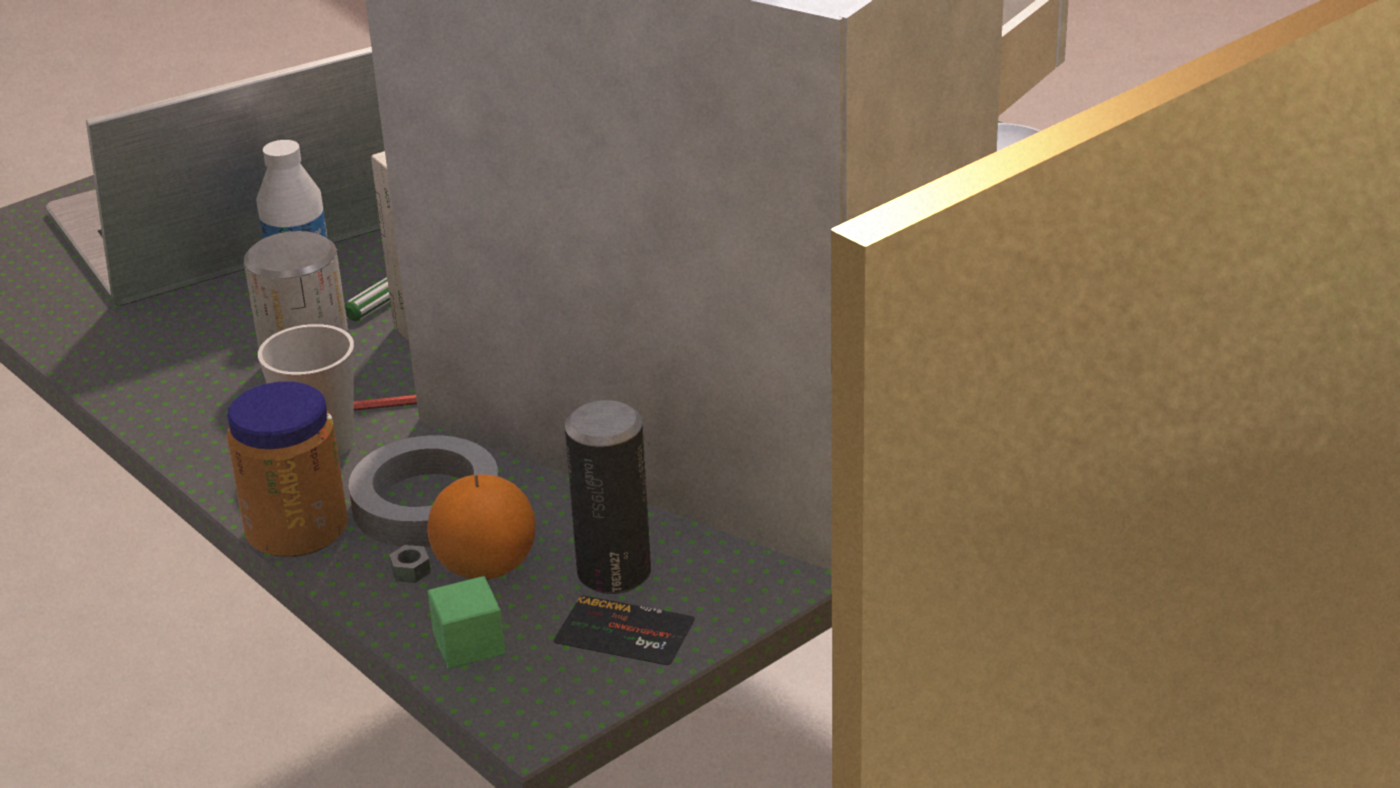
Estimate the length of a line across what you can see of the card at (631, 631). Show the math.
True span ≈ 8.4 cm
Edge pixels: (566, 618), (682, 641)
Span in the image = √((682 − 566)² + (641 − 618)²) = 118 px
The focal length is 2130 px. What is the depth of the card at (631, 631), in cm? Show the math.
Distance from the camera = focal length × true span / span in the image = 2130 × 8.4 / 118 = 151.6 cm
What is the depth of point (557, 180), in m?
1.481
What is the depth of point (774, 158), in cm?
136.2
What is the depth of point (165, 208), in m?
1.821
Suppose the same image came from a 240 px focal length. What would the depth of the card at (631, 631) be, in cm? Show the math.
Distance from the camera = focal length × true span / span in the image = 240 × 8.4 / 118 = 17.1 cm
